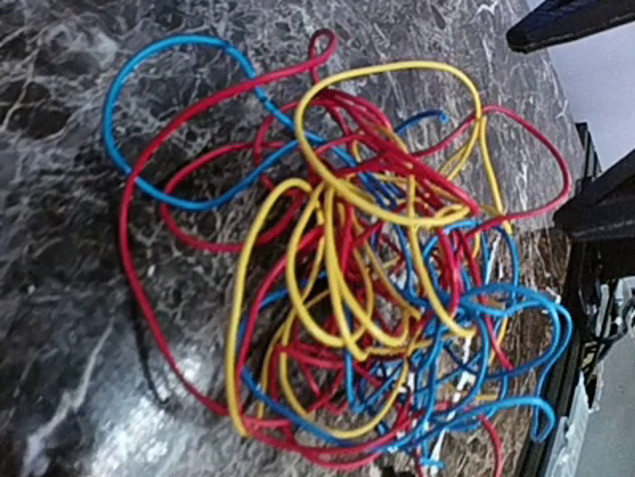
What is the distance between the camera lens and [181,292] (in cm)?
13.9

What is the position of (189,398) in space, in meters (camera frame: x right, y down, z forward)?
(-0.033, 0.042, 0.136)

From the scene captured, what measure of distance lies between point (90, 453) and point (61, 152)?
0.071m

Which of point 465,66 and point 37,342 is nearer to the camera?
point 37,342

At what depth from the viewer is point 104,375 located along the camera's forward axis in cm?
11.8

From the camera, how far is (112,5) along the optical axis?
13.3cm

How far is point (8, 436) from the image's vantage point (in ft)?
0.321

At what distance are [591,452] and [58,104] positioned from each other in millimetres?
527

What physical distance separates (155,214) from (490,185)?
0.222 m

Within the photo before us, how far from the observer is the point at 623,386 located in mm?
621

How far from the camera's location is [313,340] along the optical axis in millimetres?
165

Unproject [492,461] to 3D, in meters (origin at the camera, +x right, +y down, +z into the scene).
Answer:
(0.099, 0.122, 0.278)

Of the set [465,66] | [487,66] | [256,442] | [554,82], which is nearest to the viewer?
[256,442]

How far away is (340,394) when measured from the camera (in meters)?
0.178

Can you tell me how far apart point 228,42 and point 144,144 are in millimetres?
52

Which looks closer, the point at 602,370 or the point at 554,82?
the point at 602,370

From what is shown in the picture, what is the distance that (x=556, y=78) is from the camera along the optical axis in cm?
55.0

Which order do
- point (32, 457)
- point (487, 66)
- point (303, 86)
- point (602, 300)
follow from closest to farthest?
point (32, 457), point (303, 86), point (487, 66), point (602, 300)

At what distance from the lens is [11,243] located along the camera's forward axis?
0.345 ft

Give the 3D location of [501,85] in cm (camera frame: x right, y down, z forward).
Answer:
(13.8, -11.0, 37.9)

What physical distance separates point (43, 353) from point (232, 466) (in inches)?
2.51

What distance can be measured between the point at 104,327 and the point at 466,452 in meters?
0.201

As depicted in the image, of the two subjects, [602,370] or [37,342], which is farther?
[602,370]
